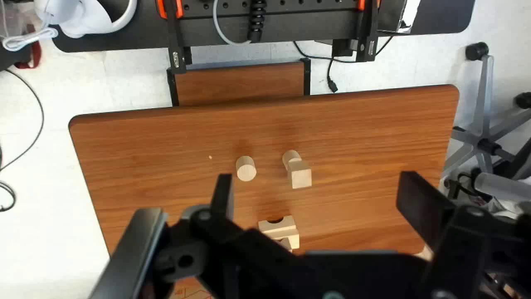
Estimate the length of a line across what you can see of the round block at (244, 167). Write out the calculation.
True size ≈ 3.9 cm
Endpoints: (242, 156), (248, 180)
Size in the image = √((248 − 242)² + (180 − 156)²) = 25 px
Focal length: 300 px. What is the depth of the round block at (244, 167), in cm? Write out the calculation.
Depth = focal length × true size / size in the image = 300 × 3.9 / 25 = 46.8 cm
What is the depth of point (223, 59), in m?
1.11
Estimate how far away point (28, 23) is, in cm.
45.2
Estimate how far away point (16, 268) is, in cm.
141.0
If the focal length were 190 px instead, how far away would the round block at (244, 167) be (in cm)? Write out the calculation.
Depth = focal length × true size / size in the image = 190 × 3.9 / 25 = 29.6 cm
